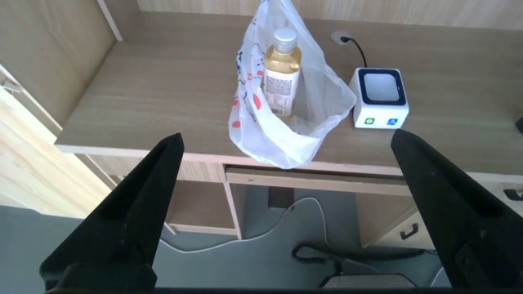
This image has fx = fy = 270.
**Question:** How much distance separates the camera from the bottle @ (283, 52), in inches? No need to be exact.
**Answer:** around 16 inches

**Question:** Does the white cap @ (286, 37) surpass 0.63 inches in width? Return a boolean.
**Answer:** true

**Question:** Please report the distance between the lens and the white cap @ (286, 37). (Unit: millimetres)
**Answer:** around 400 millimetres

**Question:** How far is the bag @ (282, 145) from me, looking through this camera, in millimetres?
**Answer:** around 429 millimetres

